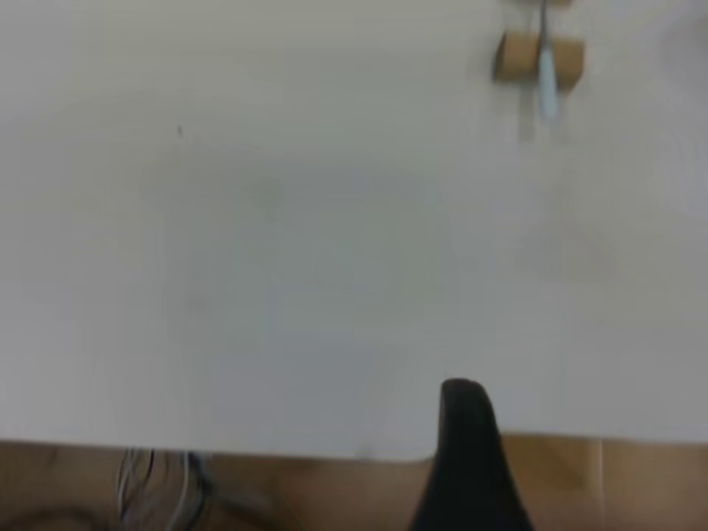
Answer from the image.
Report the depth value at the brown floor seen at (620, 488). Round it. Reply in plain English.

I'd estimate 1.30 m.

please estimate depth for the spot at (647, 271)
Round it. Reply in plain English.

The depth is 0.50 m.

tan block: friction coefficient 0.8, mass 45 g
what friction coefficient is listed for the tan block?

The tan block's friction coefficient is listed as 0.8.

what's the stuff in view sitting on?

A plain white tabletop with a brown floor below its edge.

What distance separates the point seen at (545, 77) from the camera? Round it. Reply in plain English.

It's about 0.49 m away.

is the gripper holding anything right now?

no, nothing held

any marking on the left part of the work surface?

a small dark speck

